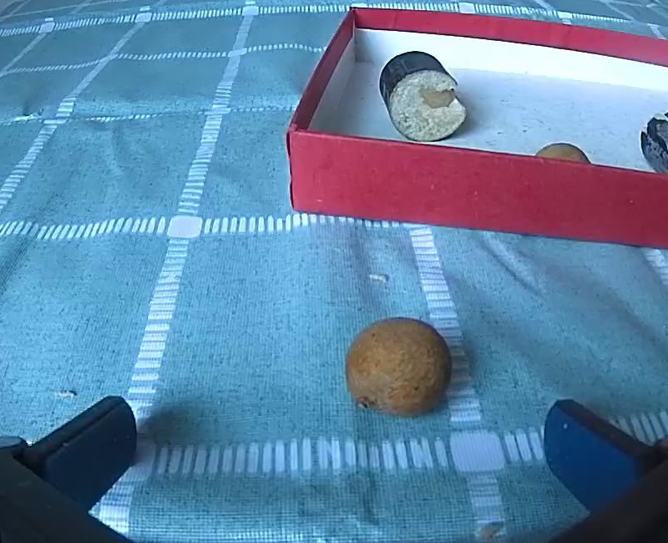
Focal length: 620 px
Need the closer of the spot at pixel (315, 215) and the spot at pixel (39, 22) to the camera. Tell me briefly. The spot at pixel (315, 215) is closer.
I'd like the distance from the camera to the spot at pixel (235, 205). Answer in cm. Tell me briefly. 24.6 centimetres from the camera.
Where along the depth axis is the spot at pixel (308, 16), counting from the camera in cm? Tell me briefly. About 46.9 centimetres.
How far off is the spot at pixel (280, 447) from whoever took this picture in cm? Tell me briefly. I'd estimate 15.4 centimetres.
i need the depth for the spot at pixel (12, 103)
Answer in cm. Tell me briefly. That's 33.7 centimetres.
